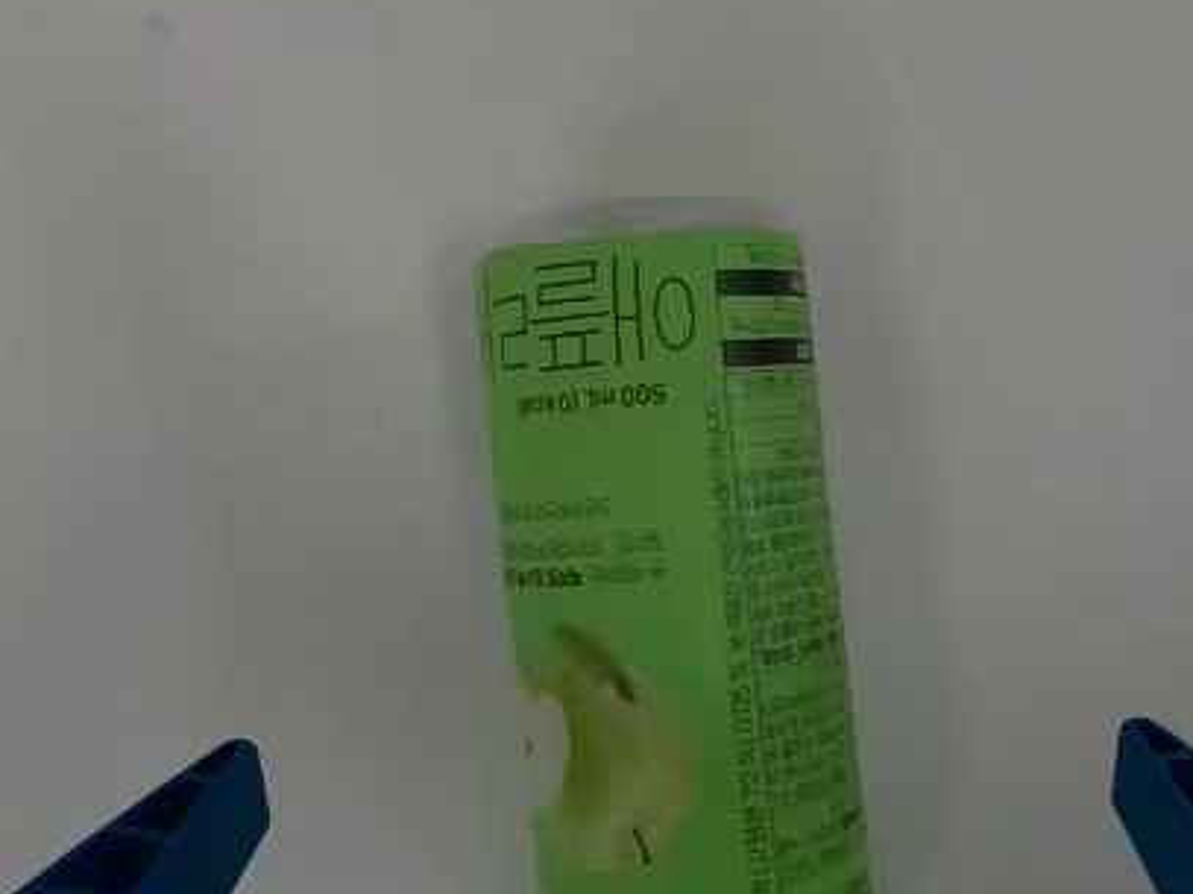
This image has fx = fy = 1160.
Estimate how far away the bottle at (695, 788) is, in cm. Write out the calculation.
Physical size ≈ 5.8 cm
Endpoints: (537, 805), (857, 771)
Size in the image = √((857 − 537)² + (805 − 771)²) = 322 px
Distance = focal length × physical size ÷ size in the image = 1160 × 5.8 ÷ 322 = 20.9 cm
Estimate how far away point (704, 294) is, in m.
0.20
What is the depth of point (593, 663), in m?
0.19
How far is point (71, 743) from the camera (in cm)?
24.4
